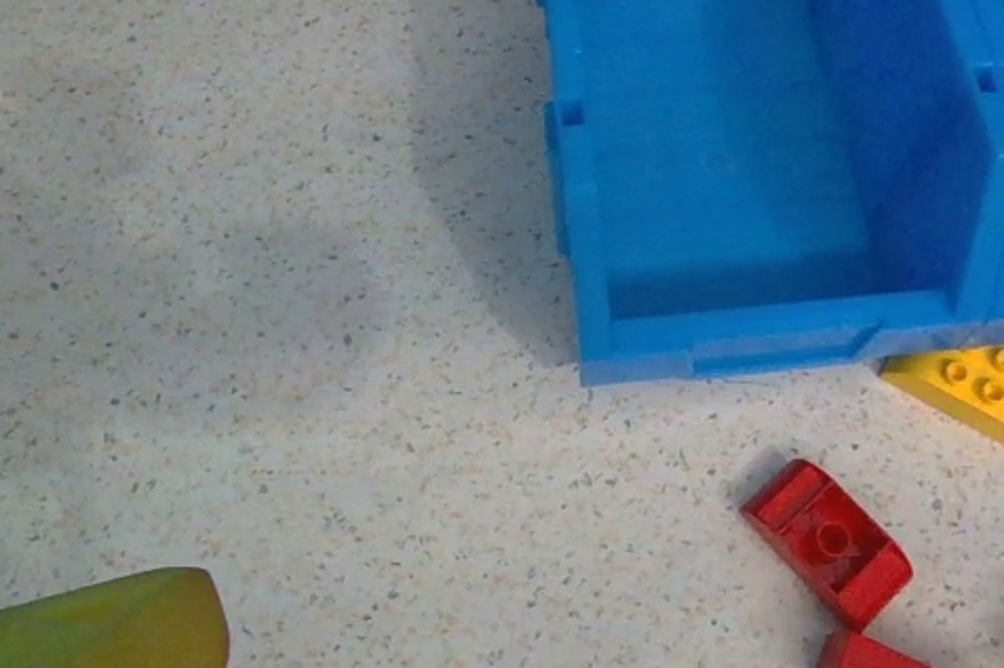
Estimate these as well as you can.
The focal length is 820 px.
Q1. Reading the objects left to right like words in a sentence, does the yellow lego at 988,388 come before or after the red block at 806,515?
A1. After.

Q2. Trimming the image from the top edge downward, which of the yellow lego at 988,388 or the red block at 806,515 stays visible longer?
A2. The red block.

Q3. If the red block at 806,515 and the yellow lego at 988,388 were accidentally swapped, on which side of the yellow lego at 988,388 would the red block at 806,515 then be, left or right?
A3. Right.

